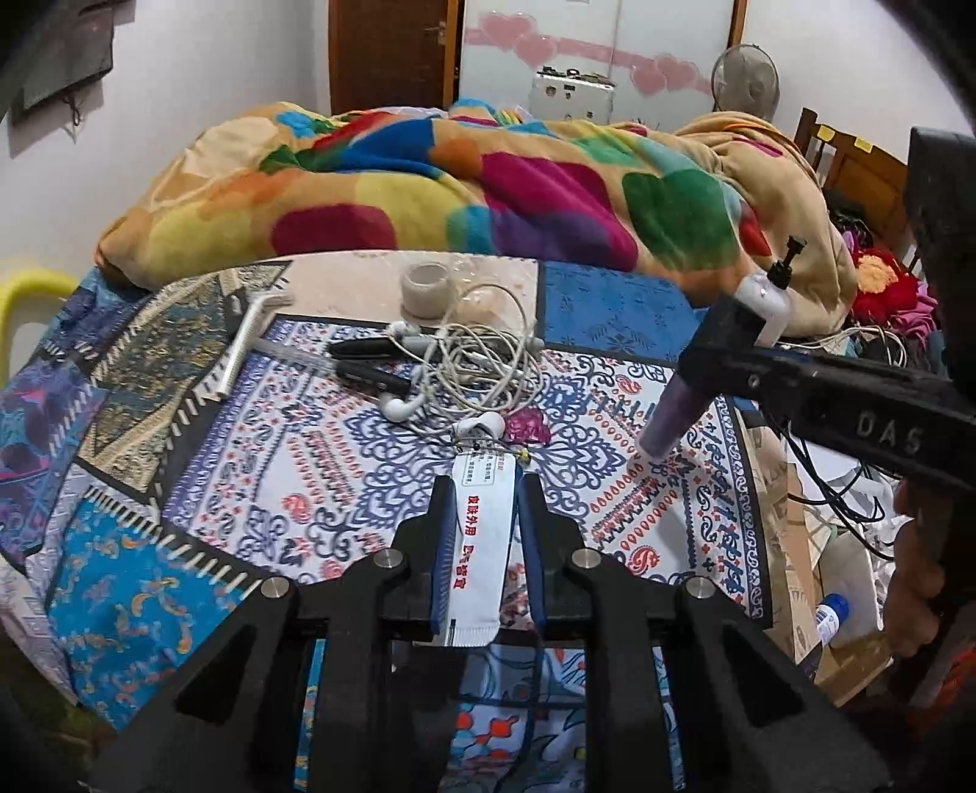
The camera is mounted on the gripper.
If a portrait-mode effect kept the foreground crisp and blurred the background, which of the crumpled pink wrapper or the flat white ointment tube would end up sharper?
The flat white ointment tube
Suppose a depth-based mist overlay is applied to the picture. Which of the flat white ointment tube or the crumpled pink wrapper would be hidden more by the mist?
The crumpled pink wrapper
